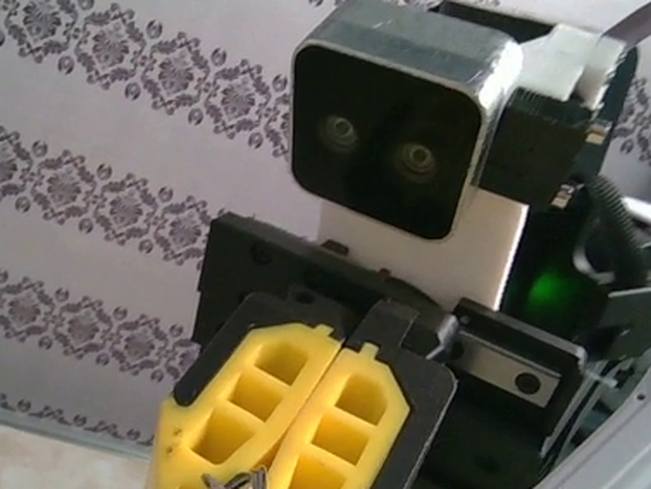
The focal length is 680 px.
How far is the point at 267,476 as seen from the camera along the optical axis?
12.9 cm

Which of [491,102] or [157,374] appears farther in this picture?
[157,374]

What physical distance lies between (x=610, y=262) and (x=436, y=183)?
135mm

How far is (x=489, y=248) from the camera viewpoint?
0.572 ft

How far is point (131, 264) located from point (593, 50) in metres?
0.556

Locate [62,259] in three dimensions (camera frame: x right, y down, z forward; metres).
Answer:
(-0.253, 0.014, 0.631)

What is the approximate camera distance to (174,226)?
646 millimetres

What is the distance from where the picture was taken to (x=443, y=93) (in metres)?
0.136

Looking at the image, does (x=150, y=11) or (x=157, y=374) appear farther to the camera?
(x=157, y=374)

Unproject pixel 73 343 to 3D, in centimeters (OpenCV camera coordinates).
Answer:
(-25.6, 10.0, 66.3)

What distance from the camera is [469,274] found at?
18.1 cm

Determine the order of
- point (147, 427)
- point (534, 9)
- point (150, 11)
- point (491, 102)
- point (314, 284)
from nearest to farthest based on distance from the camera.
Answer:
point (491, 102) → point (314, 284) → point (150, 11) → point (534, 9) → point (147, 427)

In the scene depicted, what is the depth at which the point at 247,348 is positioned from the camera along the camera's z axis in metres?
0.151

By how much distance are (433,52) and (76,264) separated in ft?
1.849

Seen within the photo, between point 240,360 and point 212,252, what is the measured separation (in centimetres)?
4.8

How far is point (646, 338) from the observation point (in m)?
0.273

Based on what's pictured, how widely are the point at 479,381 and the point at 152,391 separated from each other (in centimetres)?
58.3

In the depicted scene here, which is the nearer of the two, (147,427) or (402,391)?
(402,391)

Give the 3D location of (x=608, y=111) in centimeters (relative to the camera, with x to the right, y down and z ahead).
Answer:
(10.0, -4.7, 25.5)

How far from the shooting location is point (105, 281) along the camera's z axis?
64.8cm

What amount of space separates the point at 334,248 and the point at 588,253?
0.117 meters

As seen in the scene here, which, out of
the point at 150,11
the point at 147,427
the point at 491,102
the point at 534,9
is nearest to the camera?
the point at 491,102

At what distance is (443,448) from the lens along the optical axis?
0.180m
